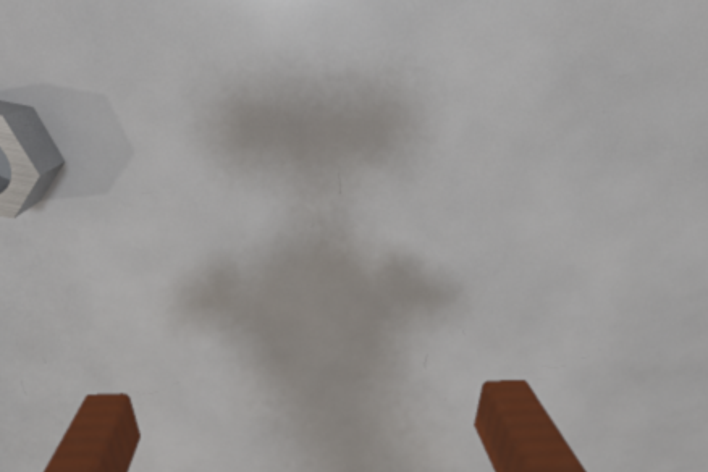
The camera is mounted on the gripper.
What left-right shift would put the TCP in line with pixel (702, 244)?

17.6 centimetres right, more or less.

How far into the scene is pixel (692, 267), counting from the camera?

I'd say 20.2 centimetres.

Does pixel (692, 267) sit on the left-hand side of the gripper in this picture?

No

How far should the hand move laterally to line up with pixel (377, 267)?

That's 3.5 centimetres right.

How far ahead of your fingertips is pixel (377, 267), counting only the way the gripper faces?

That'd be 11.4 centimetres.

